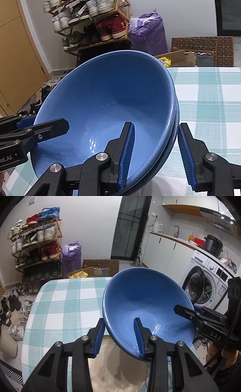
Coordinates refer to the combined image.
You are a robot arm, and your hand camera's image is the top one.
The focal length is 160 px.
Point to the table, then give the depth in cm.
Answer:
(225, 103), 34.5 cm

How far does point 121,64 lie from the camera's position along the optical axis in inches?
7.66

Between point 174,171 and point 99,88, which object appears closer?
point 99,88

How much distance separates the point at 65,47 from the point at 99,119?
1277 millimetres

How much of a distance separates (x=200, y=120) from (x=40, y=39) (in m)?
2.23

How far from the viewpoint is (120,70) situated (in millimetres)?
199

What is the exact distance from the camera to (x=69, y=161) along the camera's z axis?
17.7 centimetres

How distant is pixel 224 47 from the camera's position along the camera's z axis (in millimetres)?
935

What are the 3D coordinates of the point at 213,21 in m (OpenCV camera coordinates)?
(0.660, -0.566, 0.910)

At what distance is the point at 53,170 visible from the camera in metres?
0.07

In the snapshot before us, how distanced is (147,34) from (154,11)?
26.3cm

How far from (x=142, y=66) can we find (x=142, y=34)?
0.82m

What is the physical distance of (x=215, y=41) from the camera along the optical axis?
95.4cm

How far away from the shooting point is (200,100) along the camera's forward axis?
0.39m

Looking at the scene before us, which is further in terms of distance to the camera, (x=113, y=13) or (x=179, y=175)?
(x=113, y=13)

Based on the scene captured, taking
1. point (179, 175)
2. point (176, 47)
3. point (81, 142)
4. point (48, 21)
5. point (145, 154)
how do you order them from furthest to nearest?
point (48, 21) > point (176, 47) > point (179, 175) > point (81, 142) > point (145, 154)

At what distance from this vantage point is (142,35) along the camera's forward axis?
2.986 feet

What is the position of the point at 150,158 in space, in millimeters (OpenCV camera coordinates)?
(17, 37, 91)
